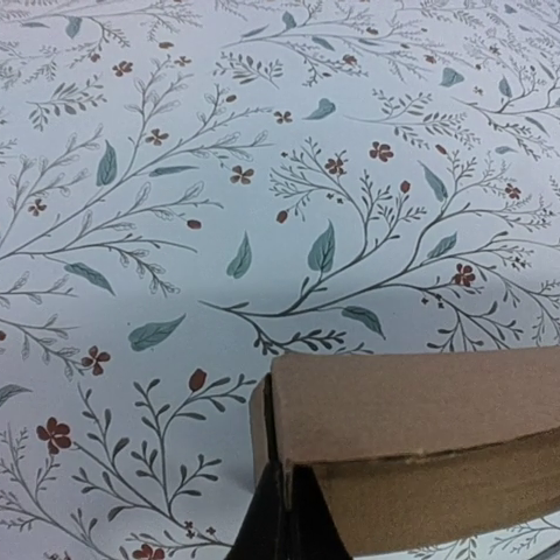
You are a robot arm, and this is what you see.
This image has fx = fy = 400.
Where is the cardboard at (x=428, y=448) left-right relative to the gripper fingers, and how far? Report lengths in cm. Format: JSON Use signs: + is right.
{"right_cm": 2.7}
